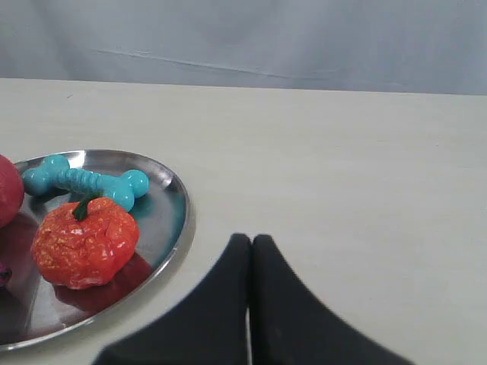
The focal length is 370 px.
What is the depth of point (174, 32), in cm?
95.4
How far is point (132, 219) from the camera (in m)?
0.343
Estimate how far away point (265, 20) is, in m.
0.912
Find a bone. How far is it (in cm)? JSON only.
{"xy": [85, 182], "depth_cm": 40.3}
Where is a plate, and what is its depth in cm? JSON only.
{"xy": [171, 217], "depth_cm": 38.5}
